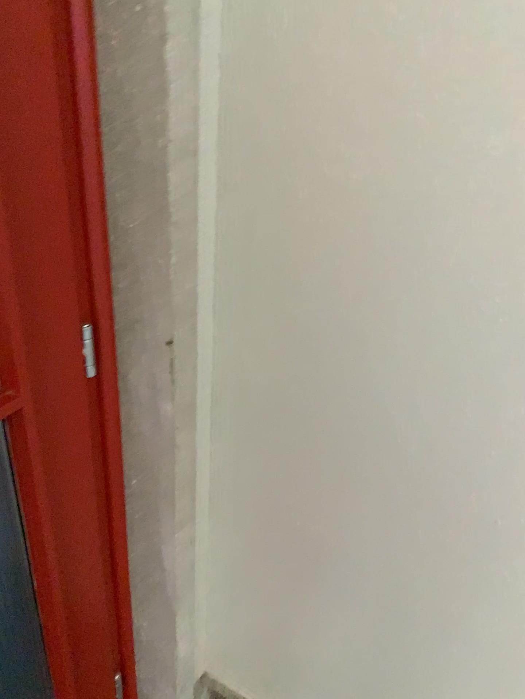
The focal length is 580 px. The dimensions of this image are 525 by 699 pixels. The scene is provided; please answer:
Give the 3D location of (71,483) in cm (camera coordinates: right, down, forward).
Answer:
(-31, 23, 96)

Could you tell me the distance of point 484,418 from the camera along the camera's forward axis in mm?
859

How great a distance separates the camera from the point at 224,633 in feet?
4.66

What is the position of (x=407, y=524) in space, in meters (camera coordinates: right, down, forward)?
(0.25, 0.31, 1.01)

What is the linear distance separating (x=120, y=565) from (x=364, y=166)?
2.98 ft

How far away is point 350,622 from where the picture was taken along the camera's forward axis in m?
1.17

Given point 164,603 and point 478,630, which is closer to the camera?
point 478,630

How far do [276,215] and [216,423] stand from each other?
1.46 feet

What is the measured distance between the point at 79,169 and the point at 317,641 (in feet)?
3.45

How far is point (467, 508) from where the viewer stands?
93 cm

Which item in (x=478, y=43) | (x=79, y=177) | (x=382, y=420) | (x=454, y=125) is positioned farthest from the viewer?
(x=382, y=420)

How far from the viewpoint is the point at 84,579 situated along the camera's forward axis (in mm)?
1072

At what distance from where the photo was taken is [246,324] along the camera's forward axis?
1.02 meters

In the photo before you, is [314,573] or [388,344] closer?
[388,344]

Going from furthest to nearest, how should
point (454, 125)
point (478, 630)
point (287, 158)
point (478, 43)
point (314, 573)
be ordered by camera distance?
1. point (314, 573)
2. point (478, 630)
3. point (287, 158)
4. point (454, 125)
5. point (478, 43)

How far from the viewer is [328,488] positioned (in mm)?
1072

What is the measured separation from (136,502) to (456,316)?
26.5 inches

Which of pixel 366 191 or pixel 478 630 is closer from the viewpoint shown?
pixel 366 191

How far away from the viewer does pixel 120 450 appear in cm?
105

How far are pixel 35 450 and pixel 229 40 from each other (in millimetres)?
646

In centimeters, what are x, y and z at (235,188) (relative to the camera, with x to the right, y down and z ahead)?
(-4, -24, 93)

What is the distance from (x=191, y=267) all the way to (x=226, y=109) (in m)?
0.24

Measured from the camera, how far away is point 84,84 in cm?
73
